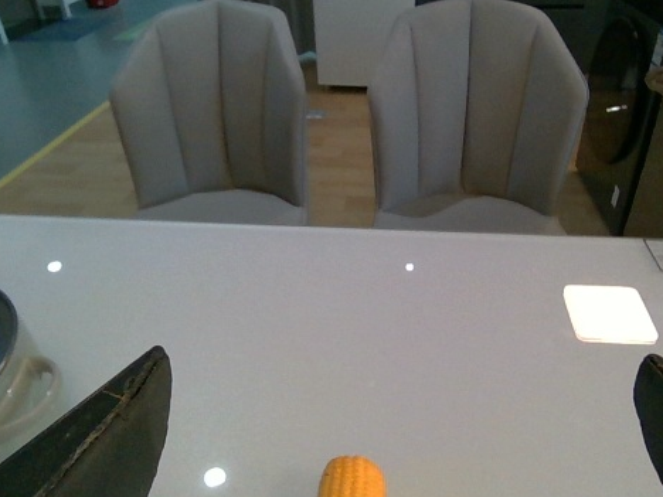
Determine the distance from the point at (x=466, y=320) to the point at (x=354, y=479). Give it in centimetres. 28.7 cm
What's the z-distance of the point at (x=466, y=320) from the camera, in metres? 0.641 m
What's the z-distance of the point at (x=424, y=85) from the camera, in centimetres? 114.5 cm
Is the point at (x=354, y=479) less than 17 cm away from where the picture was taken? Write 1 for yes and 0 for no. 0
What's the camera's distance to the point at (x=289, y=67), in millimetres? 1157 mm
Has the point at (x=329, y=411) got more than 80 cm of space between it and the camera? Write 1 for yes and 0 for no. 0
